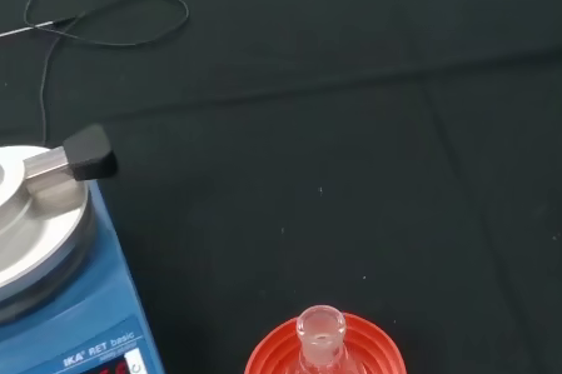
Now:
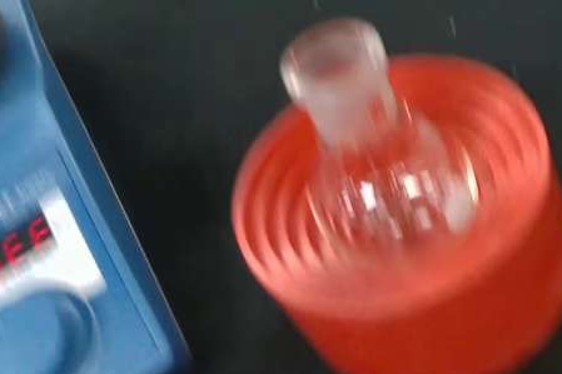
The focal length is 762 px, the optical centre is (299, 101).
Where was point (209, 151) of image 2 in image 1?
[205, 324]
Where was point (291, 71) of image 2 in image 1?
[301, 323]
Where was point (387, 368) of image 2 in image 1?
out of view
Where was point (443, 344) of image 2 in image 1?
out of view
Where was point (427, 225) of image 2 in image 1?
out of view
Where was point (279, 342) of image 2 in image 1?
out of view
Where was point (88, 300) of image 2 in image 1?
out of view
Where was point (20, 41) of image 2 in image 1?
[104, 228]
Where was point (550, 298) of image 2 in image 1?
out of view
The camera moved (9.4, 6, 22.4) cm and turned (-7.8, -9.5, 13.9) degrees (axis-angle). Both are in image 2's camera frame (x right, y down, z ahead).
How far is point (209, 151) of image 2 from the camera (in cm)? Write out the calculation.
Same point in image 1: (205, 324)
Lens distortion: small
Corrected for the turn = (205, 324) rotated by (7.8, 9.5, -13.9) degrees = (374, 216)
Disparity in x = 374 − 209 = 165 px
Pixels from centre = 374 − 299 = 75 px
Depth = (focal length × move right − pixels from centre × move ahead) ÷ disparity = (762 × 9.4 − 75 × 22.4) ÷ 165 = (7162.8 − 1680) ÷ 165 = 5482.8 ÷ 165 = 33.2 cm
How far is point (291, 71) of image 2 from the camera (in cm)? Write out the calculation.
Same point in image 1: (301, 323)
Lens distortion: small
Corrected for the turn = (301, 323) rotated by (7.8, 9.5, -13.9) degrees = (466, 196)
Disparity in x = 466 − 291 = 175 px
Pixels from centre = 466 − 299 = 167 px
Depth = (focal length × move right − pixels from centre × move ahead) ÷ disparity = (762 × 9.4 − 167 × 22.4) ÷ 175 = (7162.8 − 3740.8) ÷ 175 = 3422 ÷ 175 = 19.6 cm
